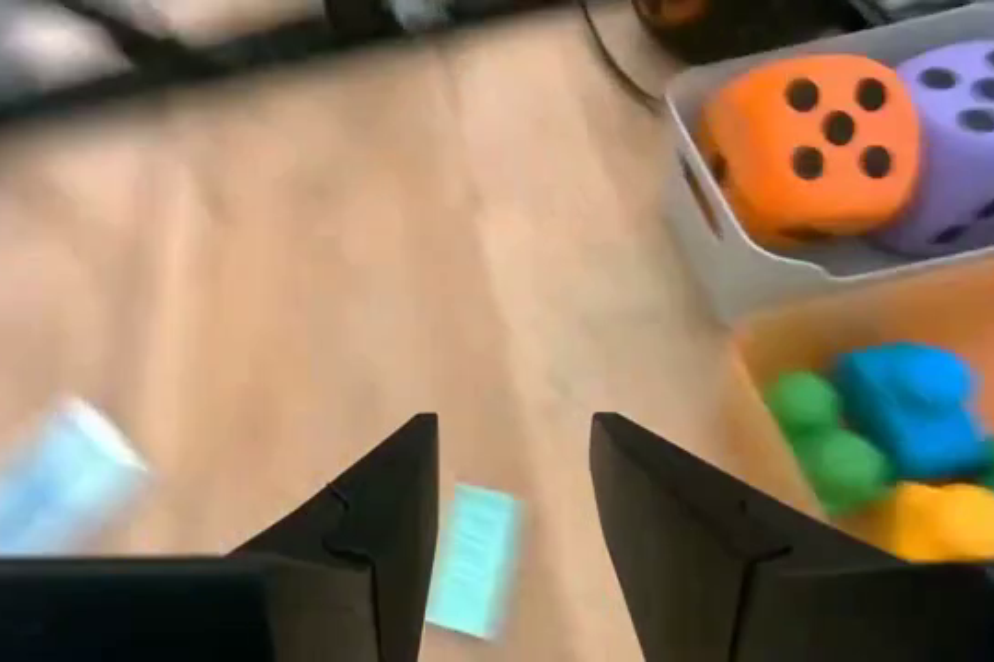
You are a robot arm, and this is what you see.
- What is the projected distance from the fingertips to the orange die seen at column 805, row 120 along the approach direction in inches?
- ~7.6 inches.
- In the gripper's frame of reference, is the purple die seen at column 970, row 120 up or down from the jaws' axis, and how much in inches?
- Up: 2.1 inches.
- Horizontal alignment with the orange die seen at column 805, row 120 requires moving which way, left or right?
- Right.
